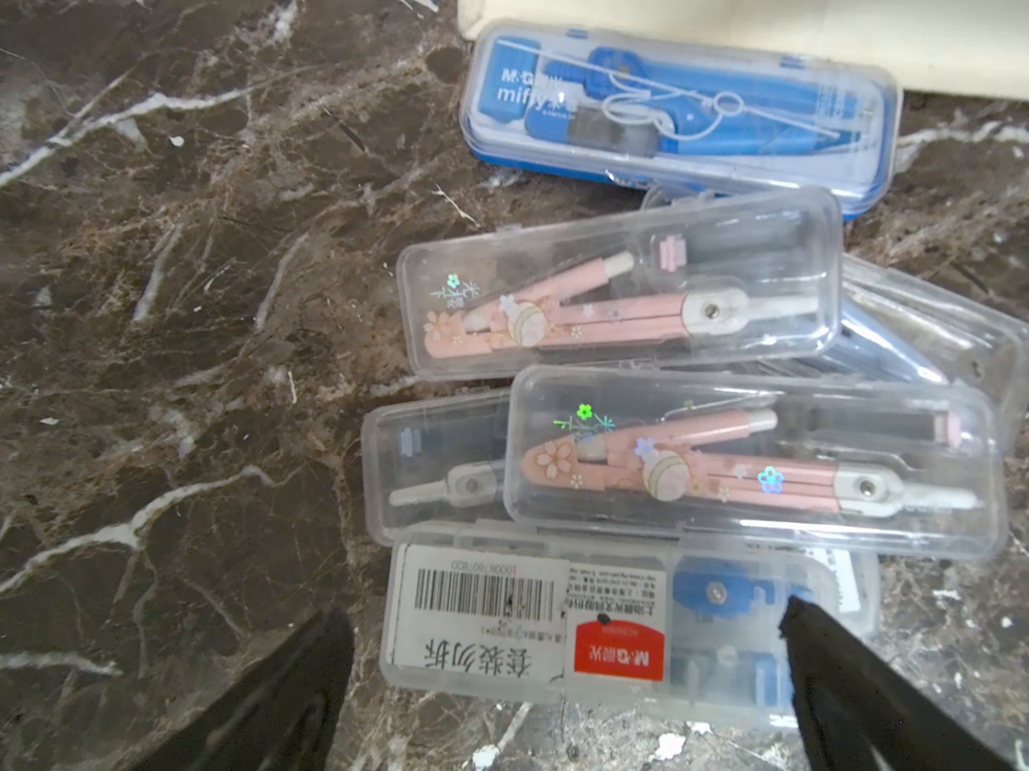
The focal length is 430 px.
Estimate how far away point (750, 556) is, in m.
0.12
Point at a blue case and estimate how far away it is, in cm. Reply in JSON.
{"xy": [599, 105], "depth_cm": 16.1}
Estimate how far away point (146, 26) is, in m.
0.20
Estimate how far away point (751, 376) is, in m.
0.13
